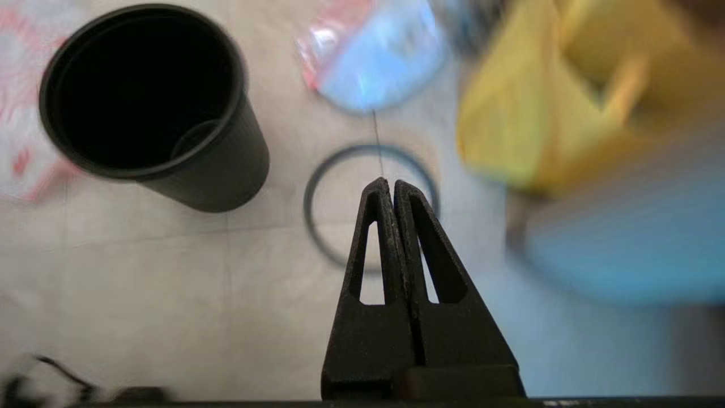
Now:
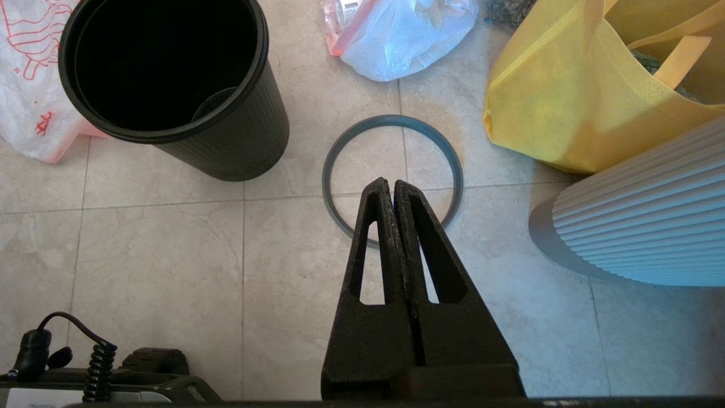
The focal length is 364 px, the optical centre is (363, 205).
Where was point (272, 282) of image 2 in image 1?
[257, 312]
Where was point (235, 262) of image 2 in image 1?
[219, 294]
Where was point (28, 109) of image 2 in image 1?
[4, 150]
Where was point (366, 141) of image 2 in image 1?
[345, 169]
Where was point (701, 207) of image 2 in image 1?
[650, 227]
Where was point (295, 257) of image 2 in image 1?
[279, 286]
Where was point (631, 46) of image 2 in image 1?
[585, 80]
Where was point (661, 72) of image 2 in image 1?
[611, 107]
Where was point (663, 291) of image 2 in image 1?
[634, 302]
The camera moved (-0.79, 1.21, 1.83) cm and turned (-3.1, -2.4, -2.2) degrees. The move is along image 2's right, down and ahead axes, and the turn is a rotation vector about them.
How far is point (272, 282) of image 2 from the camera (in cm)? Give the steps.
Same point in image 1: (257, 312)
Lens distortion: small
With the camera's turn undone = (257, 312) rotated by (3.1, 2.4, 2.2) degrees = (271, 286)
Shift in y = 286 - 282 = 4 px, too small to triangulate
Depth ≈ 64.3 cm
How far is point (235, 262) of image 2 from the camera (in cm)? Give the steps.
Same point in image 1: (219, 294)
Lens distortion: small
With the camera's turn undone = (219, 294) rotated by (3.1, 2.4, 2.2) degrees = (235, 267)
Shift in y = 267 - 262 = 5 px, too small to triangulate
Depth ≈ 65.3 cm
